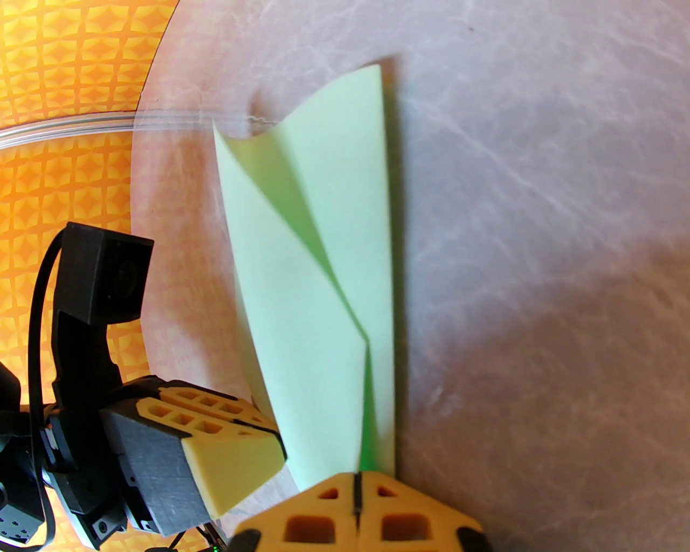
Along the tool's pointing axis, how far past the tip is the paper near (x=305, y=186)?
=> Close to 3.9cm.
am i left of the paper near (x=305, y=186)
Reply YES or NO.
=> NO.
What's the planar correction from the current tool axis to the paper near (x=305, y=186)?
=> Go 1.4cm to the left and 6.8cm up.
